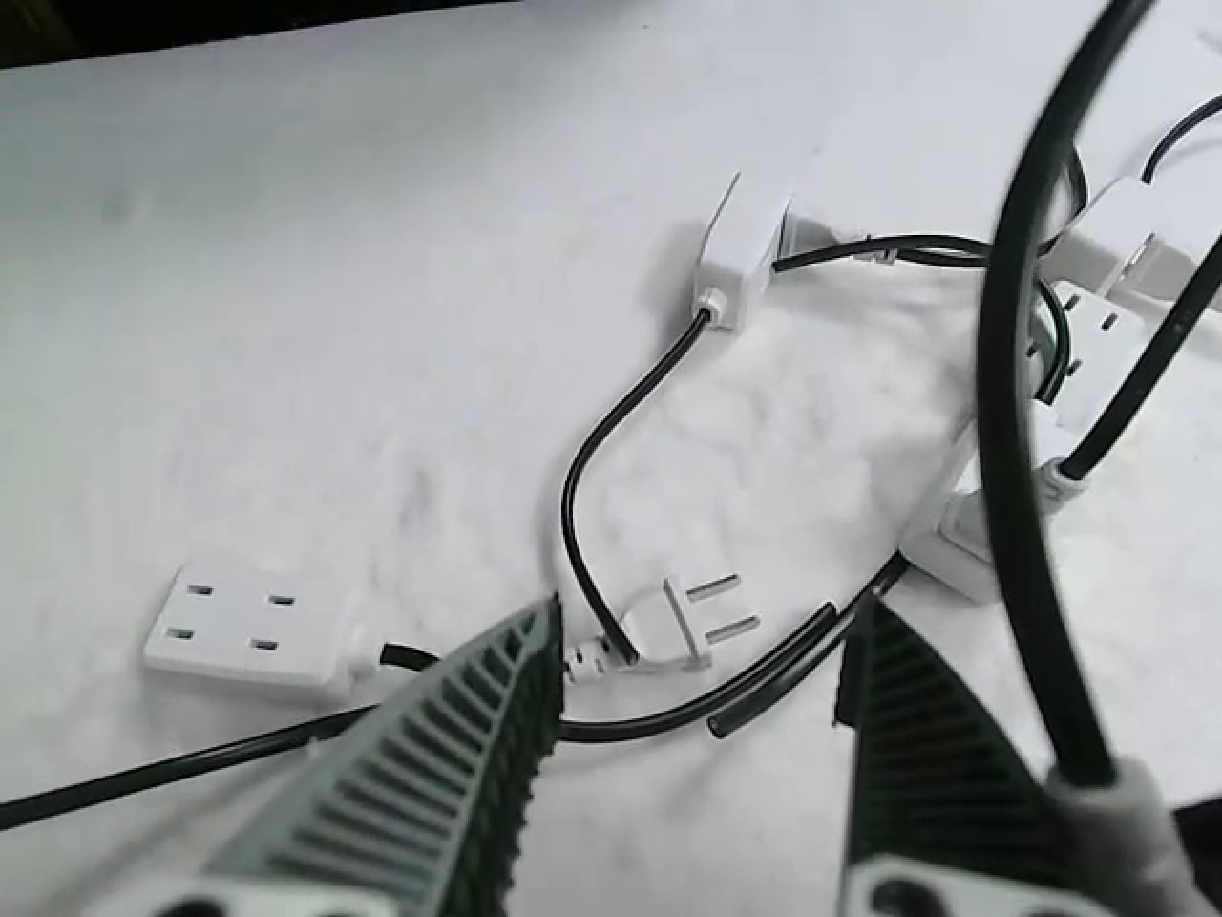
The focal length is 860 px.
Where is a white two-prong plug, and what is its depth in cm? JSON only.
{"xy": [676, 625], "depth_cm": 22.9}
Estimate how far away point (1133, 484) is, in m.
0.250
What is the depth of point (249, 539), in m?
0.252
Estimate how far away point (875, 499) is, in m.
0.251
